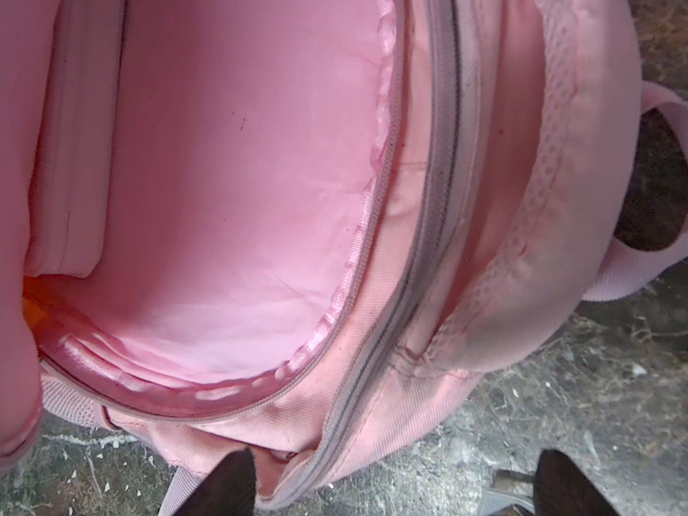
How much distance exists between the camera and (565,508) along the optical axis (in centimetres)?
7.6

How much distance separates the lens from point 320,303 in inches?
6.30

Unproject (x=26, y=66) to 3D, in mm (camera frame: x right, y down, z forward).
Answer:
(-117, -68, 167)

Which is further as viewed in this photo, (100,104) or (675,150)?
(100,104)

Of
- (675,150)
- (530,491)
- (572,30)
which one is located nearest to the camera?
(572,30)

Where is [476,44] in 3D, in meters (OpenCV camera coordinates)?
(0.037, -0.056, 0.110)

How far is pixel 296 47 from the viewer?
0.154 m

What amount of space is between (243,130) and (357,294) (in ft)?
0.259

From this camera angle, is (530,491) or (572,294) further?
(530,491)

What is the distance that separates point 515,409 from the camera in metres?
0.163

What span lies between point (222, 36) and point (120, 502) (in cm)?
33.4

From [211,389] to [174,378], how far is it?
0.064 ft

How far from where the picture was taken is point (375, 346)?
0.441 ft

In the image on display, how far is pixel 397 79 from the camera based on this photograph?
12.8 centimetres

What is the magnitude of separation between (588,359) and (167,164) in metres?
0.187

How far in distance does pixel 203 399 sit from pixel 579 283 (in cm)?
15.0

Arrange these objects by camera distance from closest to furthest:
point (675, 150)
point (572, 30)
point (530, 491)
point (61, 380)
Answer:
point (572, 30) < point (675, 150) < point (530, 491) < point (61, 380)

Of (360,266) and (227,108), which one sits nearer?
(360,266)

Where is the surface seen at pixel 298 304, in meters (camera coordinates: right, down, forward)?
(-0.017, 0.017, 0.165)

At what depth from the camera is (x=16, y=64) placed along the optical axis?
16.3 cm

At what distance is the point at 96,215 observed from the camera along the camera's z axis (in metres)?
0.202

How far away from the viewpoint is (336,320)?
150mm

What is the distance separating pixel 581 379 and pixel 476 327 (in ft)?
0.204
